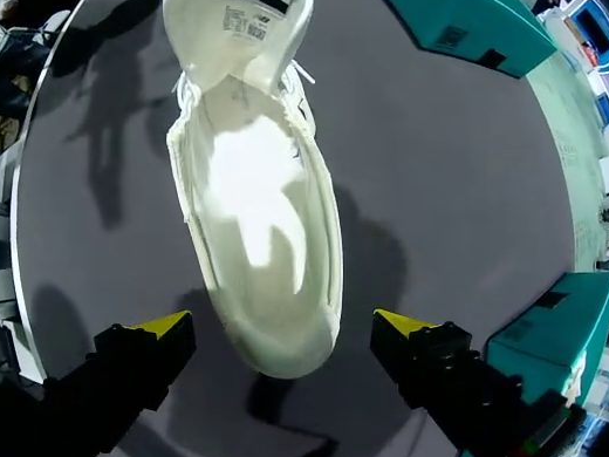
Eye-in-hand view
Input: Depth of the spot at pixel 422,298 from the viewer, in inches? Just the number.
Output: 8.7
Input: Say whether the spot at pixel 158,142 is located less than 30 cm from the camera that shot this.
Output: Yes
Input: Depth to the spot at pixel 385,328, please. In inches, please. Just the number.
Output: 3.9
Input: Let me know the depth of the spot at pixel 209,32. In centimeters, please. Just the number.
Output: 9.0
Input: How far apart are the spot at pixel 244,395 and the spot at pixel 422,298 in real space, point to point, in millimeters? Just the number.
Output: 197
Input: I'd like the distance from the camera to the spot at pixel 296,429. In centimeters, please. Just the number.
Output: 19.6
